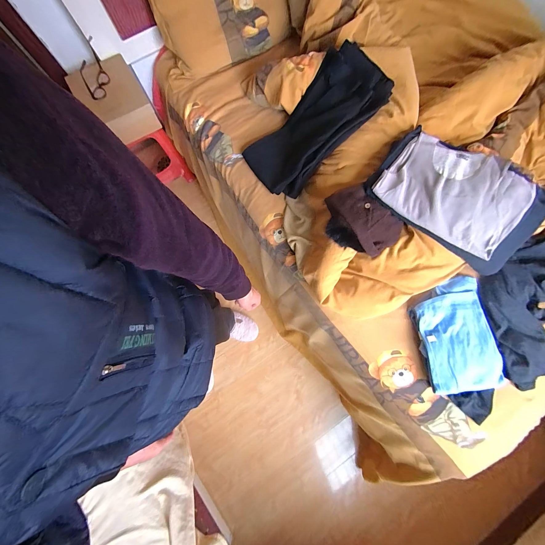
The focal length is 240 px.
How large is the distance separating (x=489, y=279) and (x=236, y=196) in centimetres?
90.8

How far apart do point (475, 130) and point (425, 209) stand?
362 mm

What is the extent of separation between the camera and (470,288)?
77.8 centimetres

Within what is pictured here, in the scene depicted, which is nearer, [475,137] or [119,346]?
[119,346]

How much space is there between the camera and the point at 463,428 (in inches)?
27.66

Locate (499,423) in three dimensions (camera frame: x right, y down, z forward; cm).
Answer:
(66.4, 44.3, 69.6)

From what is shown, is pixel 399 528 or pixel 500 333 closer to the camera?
pixel 500 333

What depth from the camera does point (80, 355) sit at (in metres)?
0.145

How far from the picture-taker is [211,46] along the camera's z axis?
36.78 inches

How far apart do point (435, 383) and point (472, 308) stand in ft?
0.888

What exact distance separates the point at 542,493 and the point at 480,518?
0.957 feet

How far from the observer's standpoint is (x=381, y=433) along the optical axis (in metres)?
0.889

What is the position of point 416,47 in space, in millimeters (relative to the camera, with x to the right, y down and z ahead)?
(560, -876, 926)

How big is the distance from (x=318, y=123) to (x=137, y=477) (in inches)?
50.22

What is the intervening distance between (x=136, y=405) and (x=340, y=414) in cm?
122.3

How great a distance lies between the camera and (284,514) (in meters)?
1.065

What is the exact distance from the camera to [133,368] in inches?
8.51

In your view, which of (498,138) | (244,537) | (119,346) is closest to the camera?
(119,346)

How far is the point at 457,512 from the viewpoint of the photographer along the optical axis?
1.131 m

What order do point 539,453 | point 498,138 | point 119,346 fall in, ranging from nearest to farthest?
point 119,346, point 498,138, point 539,453

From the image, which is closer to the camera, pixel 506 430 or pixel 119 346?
pixel 119 346

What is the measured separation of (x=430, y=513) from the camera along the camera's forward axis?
110.7 cm

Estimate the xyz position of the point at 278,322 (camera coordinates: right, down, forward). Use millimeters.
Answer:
(34, 268, 1273)
